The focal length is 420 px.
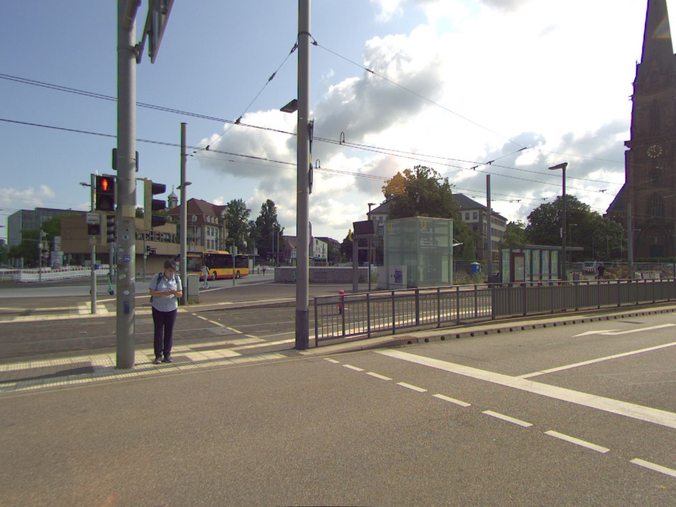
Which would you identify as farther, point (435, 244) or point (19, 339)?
point (435, 244)

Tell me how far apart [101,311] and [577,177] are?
54.6ft

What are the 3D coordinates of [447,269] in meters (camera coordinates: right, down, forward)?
(6.92, 0.98, 26.51)

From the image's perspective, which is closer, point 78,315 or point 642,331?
point 642,331

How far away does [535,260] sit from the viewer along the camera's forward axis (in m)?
31.5

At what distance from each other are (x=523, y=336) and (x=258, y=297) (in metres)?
11.8

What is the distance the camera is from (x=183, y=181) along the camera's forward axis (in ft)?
23.5

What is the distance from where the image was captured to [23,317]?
12245mm

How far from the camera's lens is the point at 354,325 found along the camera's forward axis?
10.7 metres

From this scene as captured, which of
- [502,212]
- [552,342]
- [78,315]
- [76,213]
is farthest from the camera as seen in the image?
[76,213]

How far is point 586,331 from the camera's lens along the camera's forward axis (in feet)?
33.8

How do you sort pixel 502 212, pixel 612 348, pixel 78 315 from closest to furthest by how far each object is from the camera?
pixel 612 348 < pixel 78 315 < pixel 502 212

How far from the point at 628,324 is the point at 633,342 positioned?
3.37 m

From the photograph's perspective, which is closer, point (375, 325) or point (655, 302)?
point (375, 325)

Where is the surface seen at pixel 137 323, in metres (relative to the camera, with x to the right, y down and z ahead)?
(-5.63, 1.88, 11.50)

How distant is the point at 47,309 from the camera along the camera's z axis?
1381cm

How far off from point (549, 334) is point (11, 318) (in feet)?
48.2

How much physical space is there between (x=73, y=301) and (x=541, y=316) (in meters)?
16.6

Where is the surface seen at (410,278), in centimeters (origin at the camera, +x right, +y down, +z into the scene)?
(439, 144, 2517)

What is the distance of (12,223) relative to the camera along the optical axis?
36.5 m

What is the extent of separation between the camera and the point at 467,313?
11.0 metres

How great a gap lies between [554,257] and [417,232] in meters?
13.8

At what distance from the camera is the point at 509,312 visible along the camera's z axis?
40.2 feet
